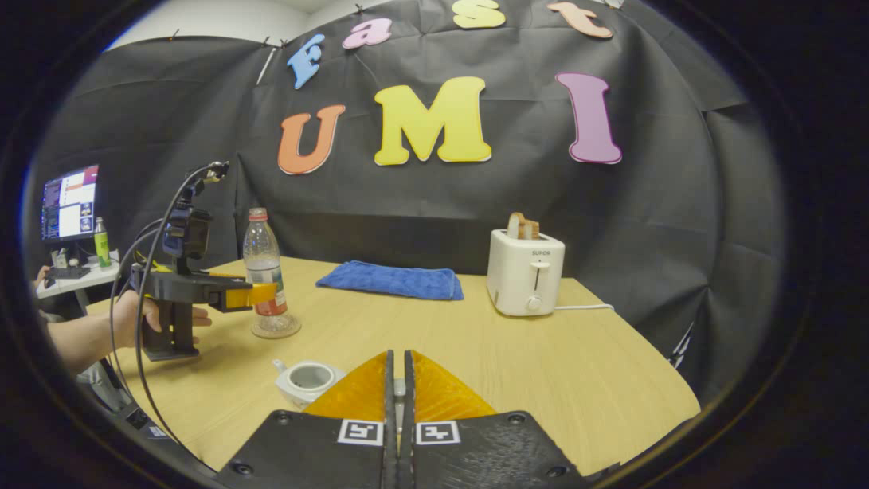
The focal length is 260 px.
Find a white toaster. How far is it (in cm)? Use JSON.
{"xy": [526, 260], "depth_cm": 43.2}
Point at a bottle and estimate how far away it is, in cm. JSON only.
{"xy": [275, 325], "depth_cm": 40.1}
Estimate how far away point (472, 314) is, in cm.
50.1
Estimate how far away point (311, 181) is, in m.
0.93
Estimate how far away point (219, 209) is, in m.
1.10
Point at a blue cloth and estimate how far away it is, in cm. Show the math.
Position in the image: (424, 283)
Opposite edges: (327, 274), (460, 285)
Apparent size = √((460 - 327)² + (285 - 274)²) = 133 px
Physical size ≈ 35.4 cm
Depth = focal length · physical size / apparent size = 260 · 35.4 / 133 = 69.2 cm
